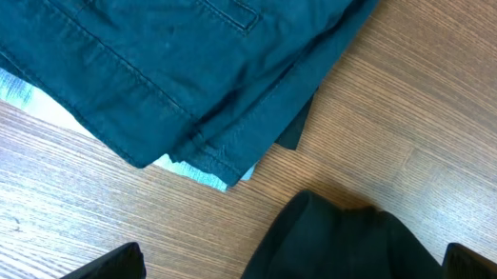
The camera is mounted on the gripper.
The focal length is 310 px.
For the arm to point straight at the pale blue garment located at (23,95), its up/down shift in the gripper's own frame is 1.5 centimeters up.
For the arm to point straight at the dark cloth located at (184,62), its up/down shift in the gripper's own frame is 4.2 centimeters up.
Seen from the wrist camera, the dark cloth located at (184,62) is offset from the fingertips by 5.8 centimeters left.
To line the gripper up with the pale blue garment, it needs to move 18.1 centimeters left.
